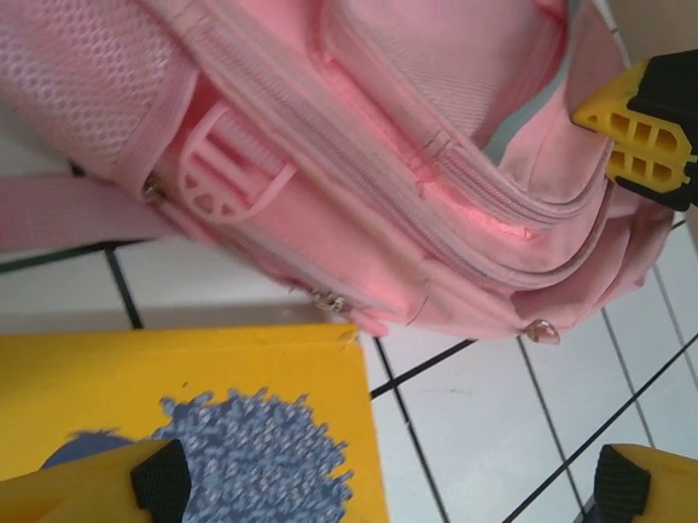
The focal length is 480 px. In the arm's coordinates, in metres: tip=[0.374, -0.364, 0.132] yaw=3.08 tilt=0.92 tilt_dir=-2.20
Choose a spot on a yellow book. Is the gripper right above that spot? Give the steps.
Yellow book: at (267, 405)
Going straight down, the gripper lands at: (231, 448)
Error right in the image ≈ 0.012 m
Error up in the image ≈ 0.016 m
Image right, in the arm's axes = (cos(yaw), sin(yaw)) = (cos(3.08), sin(3.08)) = (-0.998, 0.062)
Image up, in the arm's axes = (-sin(yaw), cos(yaw)) = (-0.062, -0.998)
Move = error right × image right + error up × image up = 0.012 × (-0.998, 0.062) + 0.016 × (-0.062, -0.998) = (-0.013, -0.015) m
New position = tip + move = (0.374, -0.364) + (-0.013, -0.015) = (0.361, -0.379) m
Distance to move = √((-0.013)² + (-0.015)²) = 0.01985 m
Lined up (within 0.02 m)? 0.01985 < 0.02, so yes
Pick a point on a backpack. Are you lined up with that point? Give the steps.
Backpack: at (384, 151)
Going straight down, the gripper lands at: (231, 448)
Error right in the image ≈ 0.028 m
Error up in the image ≈ 0.103 m
Image right, in the arm's axes = (cos(yaw), sin(yaw)) = (cos(3.08), sin(3.08)) = (-0.998, 0.062)
Image up, in the arm's axes = (-sin(yaw), cos(yaw)) = (-0.062, -0.998)
Move = error right × image right + error up × image up = 0.028 × (-0.998, 0.062) + 0.103 × (-0.062, -0.998) = (-0.034, -0.101) m
New position = tip + move = (0.374, -0.364) + (-0.034, -0.101) = (0.340, -0.465) m
Distance to move = √((-0.034)² + (-0.101)²) = 0.107 m
Lined up (within 0.02 m)? 0.107 ≥ 0.02, so no
